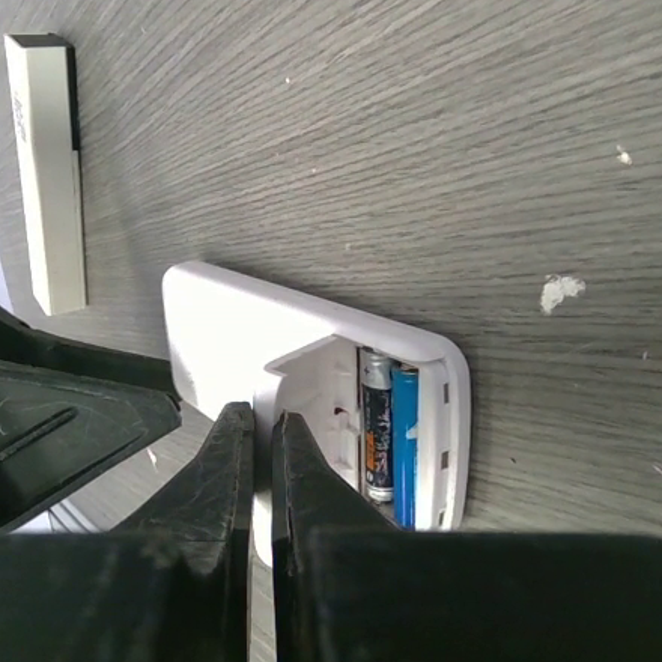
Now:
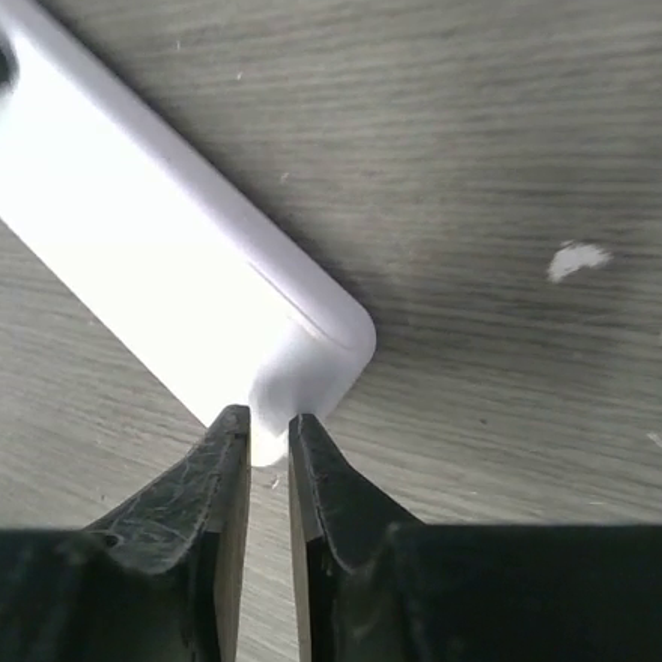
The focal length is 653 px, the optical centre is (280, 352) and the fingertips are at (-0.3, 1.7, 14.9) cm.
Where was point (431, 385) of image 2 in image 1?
[468, 425]
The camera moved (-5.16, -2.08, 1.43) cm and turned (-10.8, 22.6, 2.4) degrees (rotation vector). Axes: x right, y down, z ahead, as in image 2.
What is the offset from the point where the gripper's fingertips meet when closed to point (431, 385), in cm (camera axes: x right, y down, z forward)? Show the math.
Same point in image 1: (468, 425)
Lens distortion: small
Corrected for the turn = (468, 425) rotated by (10.8, -22.6, -2.4) degrees = (205, 297)
Disparity in x = 205 - 431 = -226 px
Pixels from centre = 205 - 280 = -75 px
Depth = (focal length × move right - pixels from centre × move ahead) / disparity = (653 × (-5.16) - (-75) × 1.43) / (-226) = (-3369.48 - (-107.25)) / (-226) = -3262.23 / (-226) = 14.4 cm
Right of the camera = (x - centre x) × depth / focal length = (431 - 280) × 14.4 / 653 = 3.3 cm
Down from the camera = (y - centre y) × depth / focal length = (385 - 352) × 14.4 / 653 = 0.7 cm
Offset = (right, down, depth) - fingertips = (3.3, 0.7, 14.4) - (-0.3, 1.7, 14.9) = (3.6, -1.0, -0.5) cm
Between the fingers? maybe
